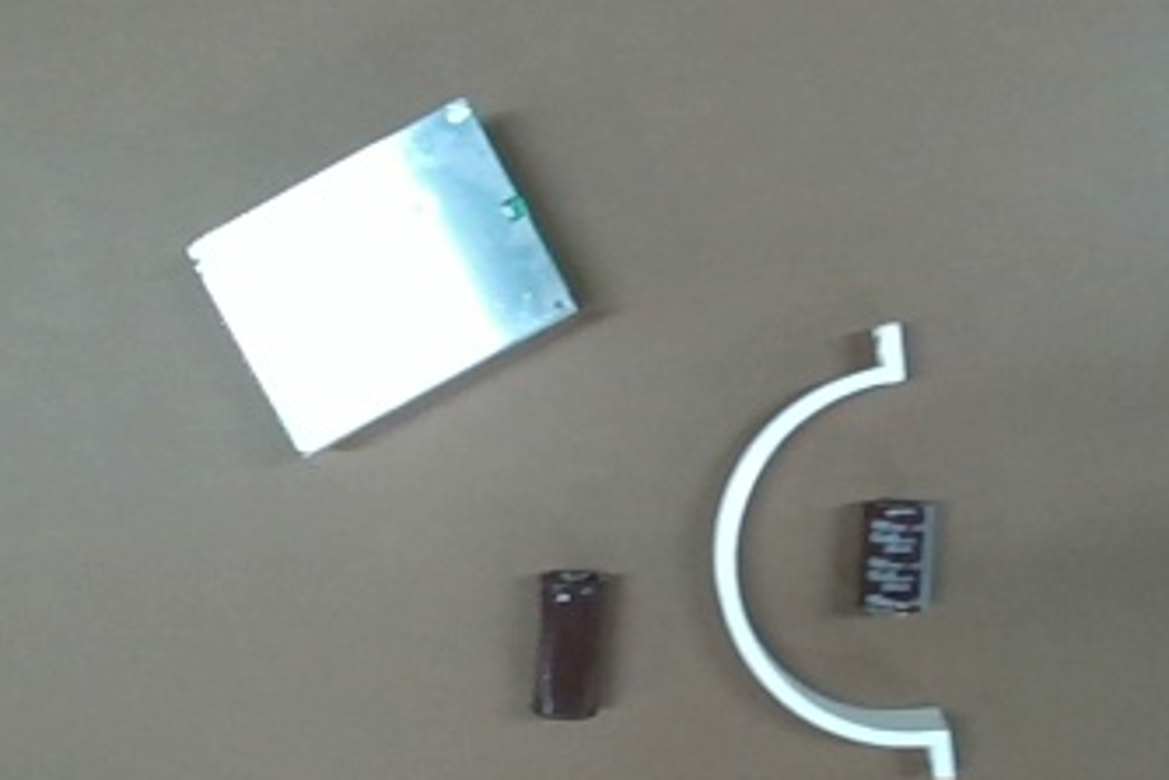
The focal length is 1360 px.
So if the white curved strip located at (887, 729) were to go to where the metal plate located at (386, 274) is, what's that move in the camera's left/right, up/down and forward/back? Report lengths in millimeters.
211mm to the left / 193mm up / 33mm back
Is the metal plate located at (386, 274) too wide to be grasped by fingers that can open only to 74mm?
yes
